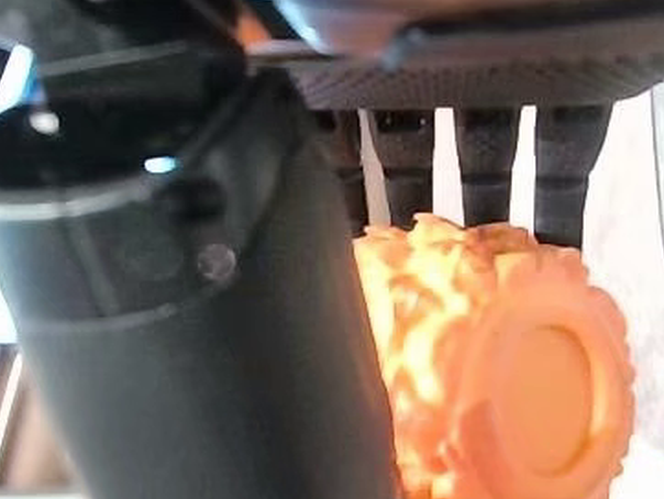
What's the z-distance of pixel (587, 419) from the camera? I need it in centimeters. Number only.
10.8
Next: pixel (409, 343) or pixel (145, 70), which is closer to the camera?
pixel (145, 70)
Which lies at the greater depth: pixel (584, 30) or pixel (389, 180)?
pixel (389, 180)
I'd like the distance from the camera to pixel (301, 397). I need it in centimeters. Number only.
6.8
Estimate the distance between the camera and pixel (230, 433). I need it in centimeters. Number only.
6.4
Not the pixel distance, the real one: how far is pixel (145, 70) from pixel (587, 419)? I need it in centimeters. Number only.
10.1
How far is it from pixel (584, 30) over to pixel (301, 397)? I need it in centimeters. Number only.
5.5
